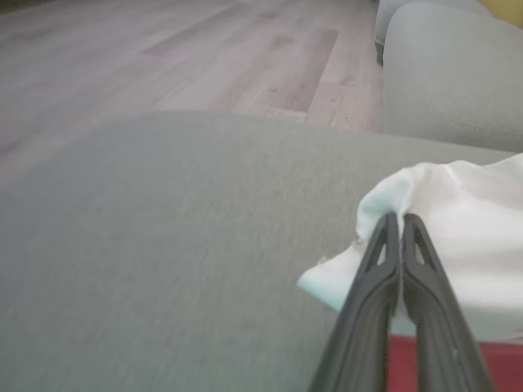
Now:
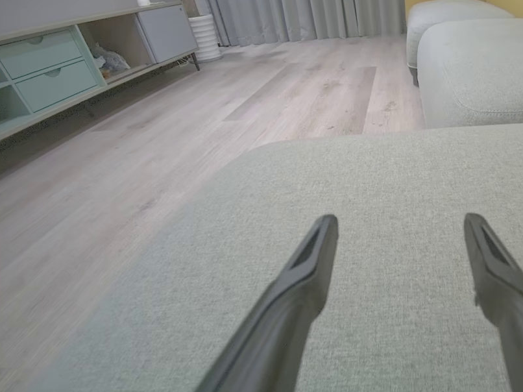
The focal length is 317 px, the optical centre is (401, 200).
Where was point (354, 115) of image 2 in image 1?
[305, 81]
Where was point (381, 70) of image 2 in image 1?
[344, 37]
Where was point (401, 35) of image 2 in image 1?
[372, 3]
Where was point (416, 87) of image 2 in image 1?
[380, 66]
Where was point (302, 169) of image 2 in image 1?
[200, 175]
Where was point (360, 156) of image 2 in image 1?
[296, 167]
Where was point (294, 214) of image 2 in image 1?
[160, 270]
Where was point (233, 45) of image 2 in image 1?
out of view
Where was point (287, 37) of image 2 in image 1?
out of view
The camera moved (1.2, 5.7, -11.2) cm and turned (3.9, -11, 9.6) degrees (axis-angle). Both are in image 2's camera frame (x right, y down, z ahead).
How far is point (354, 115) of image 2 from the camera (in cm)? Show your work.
Match in image 1: (305, 81)
Lens distortion: small
Corrected for the turn = (305, 81) rotated by (-3.9, 11, -9.6) degrees = (354, 121)
Disparity in y = 121 - 115 = 6 px, too small to triangulate
Estimated depth ≈ 150.9 cm
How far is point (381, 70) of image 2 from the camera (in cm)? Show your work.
Match in image 1: (344, 37)
Lens distortion: small
Corrected for the turn = (344, 37) rotated by (-3.9, 11, -9.6) degrees = (383, 73)
Disparity in y = 73 - 70 = 3 px, too small to triangulate
Estimated depth ≈ 216.5 cm
